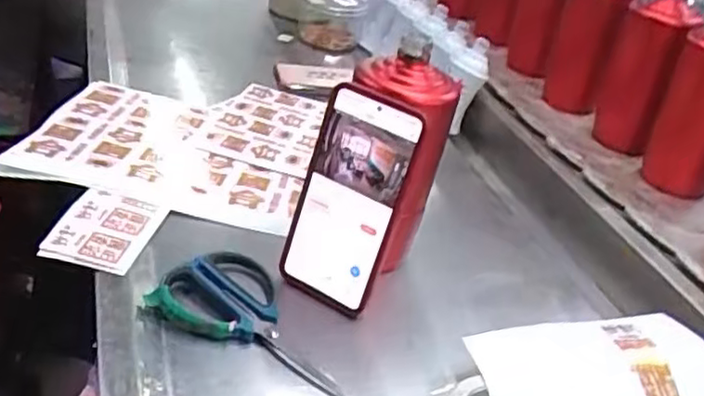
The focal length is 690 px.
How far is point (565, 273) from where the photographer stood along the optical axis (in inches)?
25.50

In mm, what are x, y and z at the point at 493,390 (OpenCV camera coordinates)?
(99, 134, 480)

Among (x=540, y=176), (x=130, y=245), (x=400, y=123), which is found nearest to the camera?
(x=400, y=123)

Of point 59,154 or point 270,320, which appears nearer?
point 270,320

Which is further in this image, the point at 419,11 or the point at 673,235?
the point at 419,11

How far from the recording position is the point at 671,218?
2.420 ft

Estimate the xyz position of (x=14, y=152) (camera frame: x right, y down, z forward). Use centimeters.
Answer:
(-31.5, -4.2, 64.1)

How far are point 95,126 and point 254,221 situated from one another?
220mm

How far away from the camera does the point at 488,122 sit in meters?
0.891

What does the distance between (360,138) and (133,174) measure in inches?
9.93

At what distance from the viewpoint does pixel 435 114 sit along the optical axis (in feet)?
1.711

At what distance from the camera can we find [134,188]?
2.068 ft

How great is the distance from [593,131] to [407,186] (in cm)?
48.9

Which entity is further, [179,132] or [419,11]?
[419,11]

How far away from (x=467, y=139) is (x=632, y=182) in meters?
0.211

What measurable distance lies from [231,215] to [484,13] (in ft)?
2.643

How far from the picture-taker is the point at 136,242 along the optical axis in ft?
1.880

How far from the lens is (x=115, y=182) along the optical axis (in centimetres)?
63.5

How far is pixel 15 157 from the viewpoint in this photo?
63.2cm

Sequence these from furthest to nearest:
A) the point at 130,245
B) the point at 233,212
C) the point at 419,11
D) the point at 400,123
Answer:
1. the point at 419,11
2. the point at 233,212
3. the point at 130,245
4. the point at 400,123

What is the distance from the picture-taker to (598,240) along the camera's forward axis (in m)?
0.789

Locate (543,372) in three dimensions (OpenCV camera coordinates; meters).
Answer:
(0.139, 0.127, 0.499)

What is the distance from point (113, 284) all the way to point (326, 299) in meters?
0.164
